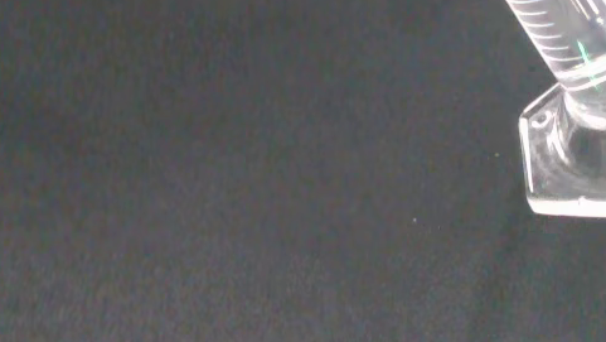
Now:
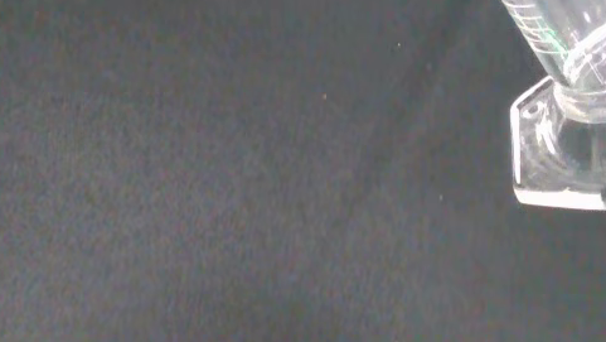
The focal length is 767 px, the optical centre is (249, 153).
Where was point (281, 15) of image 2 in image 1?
[349, 130]
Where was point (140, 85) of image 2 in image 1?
[196, 215]
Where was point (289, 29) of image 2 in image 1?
[360, 145]
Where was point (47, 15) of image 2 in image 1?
[95, 144]
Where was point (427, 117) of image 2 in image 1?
[551, 245]
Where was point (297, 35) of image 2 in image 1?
[371, 152]
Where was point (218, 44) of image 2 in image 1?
[280, 166]
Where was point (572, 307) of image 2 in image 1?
out of view
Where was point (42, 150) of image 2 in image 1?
[90, 294]
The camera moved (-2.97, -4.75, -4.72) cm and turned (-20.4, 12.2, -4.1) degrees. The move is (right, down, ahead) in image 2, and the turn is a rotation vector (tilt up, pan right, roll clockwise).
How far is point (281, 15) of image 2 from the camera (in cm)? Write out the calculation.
In image 1: (349, 130)
Lens distortion: small
Corrected for the turn = (349, 130) rotated by (20.4, -12.2, 4.1) degrees = (197, -157)
Shift in y = -157 - 15 = -172 px
Pixels from centre = -157 - 153 = -310 px
Depth = (focal length × move down - pixels from centre × move ahead) / shift = (767 × (-4.75) - (-310) × (-4.72)) / (-172) = (-3643.25 - 1463.2) / (-172) = -5106.45 / (-172) = 29.7 cm
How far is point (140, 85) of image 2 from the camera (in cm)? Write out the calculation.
In image 1: (196, 215)
Lens distortion: small
Corrected for the turn = (196, 215) rotated by (20.4, -12.2, 4.1) degrees = (26, -78)
Shift in y = -78 - 85 = -163 px
Pixels from centre = -78 - 153 = -231 px
Depth = (focal length × move down - pixels from centre × move ahead) / shift = (767 × (-4.75) - (-231) × (-4.72)) / (-163) = (-3643.25 - 1090.32) / (-163) = -4733.57 / (-163) = 29.0 cm
